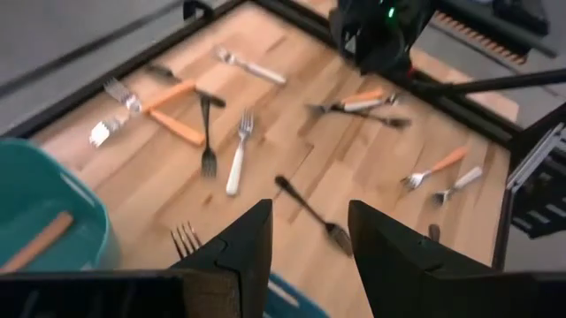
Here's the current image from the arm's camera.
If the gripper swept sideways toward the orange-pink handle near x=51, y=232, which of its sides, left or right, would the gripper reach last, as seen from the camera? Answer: left
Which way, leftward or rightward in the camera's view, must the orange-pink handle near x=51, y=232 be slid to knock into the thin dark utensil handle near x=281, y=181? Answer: rightward
